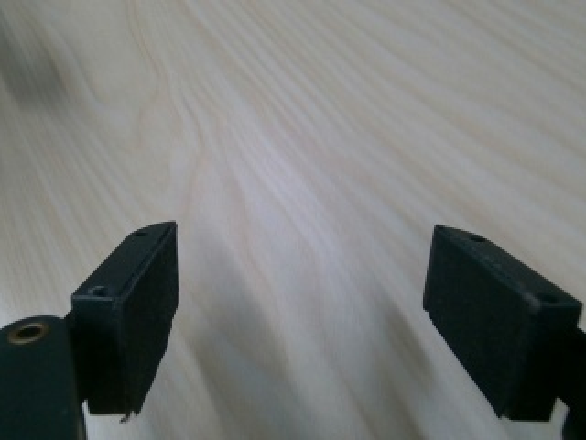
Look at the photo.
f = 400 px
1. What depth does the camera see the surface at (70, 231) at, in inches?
Roughly 5.0 inches.
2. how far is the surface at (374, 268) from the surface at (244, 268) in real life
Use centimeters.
My estimate is 4.0 centimeters.
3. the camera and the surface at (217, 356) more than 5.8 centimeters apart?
yep
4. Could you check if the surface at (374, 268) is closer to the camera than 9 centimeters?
nope
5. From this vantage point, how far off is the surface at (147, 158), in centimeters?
Roughly 14.4 centimeters.
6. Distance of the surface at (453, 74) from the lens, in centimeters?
Roughly 17.6 centimeters from the viewpoint.
